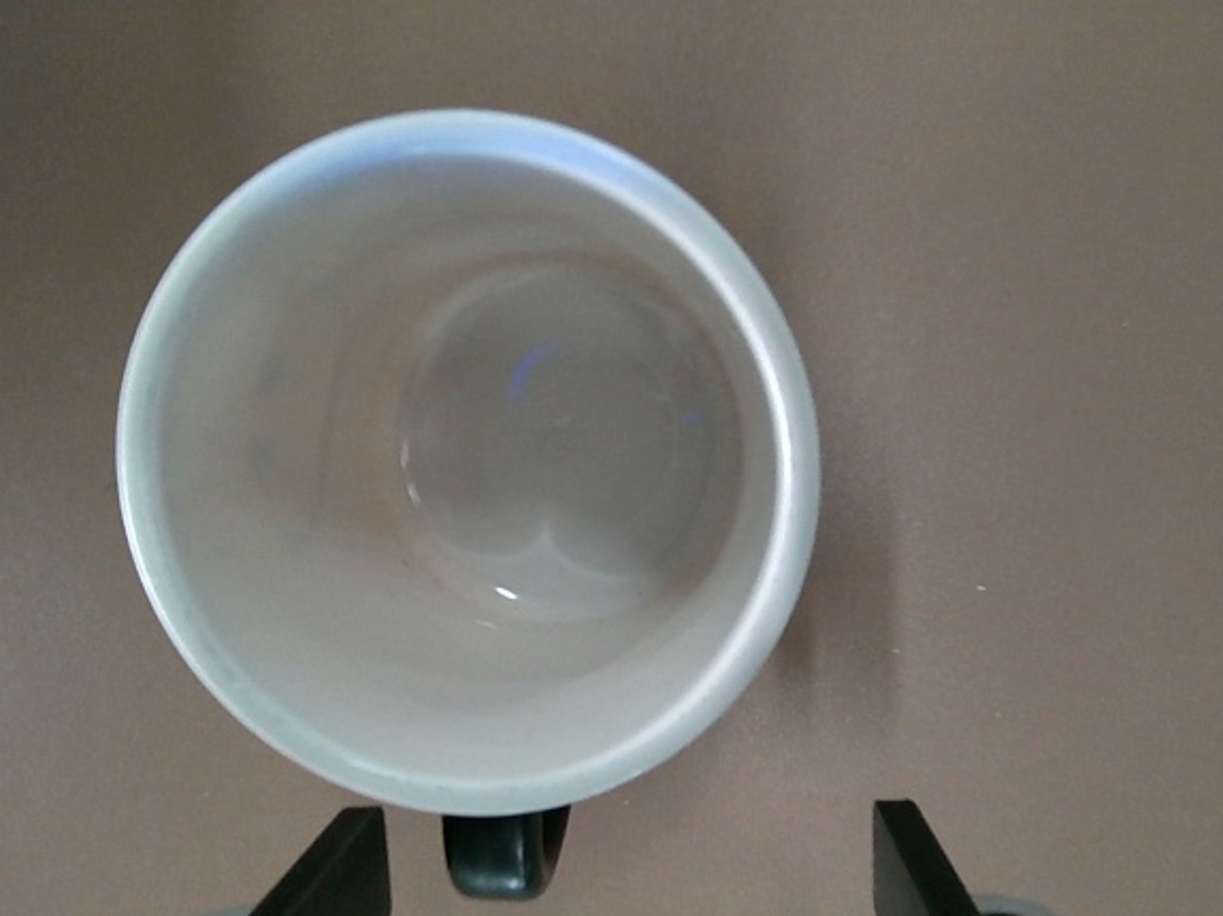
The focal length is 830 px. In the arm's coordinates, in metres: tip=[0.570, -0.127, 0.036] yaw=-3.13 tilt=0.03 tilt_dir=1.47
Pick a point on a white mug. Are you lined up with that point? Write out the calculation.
White mug: pixel (471, 480)
Spot straight below the gripper: (642, 731)
Gap right in the image ≈ -0.039 m
Gap up in the image ≈ 0.062 m
Image right, in the arm's axes = (cos(yaw), sin(yaw)) = (cos(-3.13), sin(-3.13)) = (-1.000, -0.012)
Image up, in the arm's axes = (-sin(yaw), cos(yaw)) = (0.012, -1.000)
Move = gap right × image right + gap up × image up = -0.039 × (-1.000, -0.012) + 0.062 × (0.012, -1.000) = (0.040, -0.062) m
Target = tip + move = (0.570, -0.127) + (0.040, -0.062) = (0.610, -0.189) m
Length of the move = √(0.040² + (-0.062)²) = 0.074 m
Lined up (within 0.02 m)? 0.074 ≥ 0.02, so no
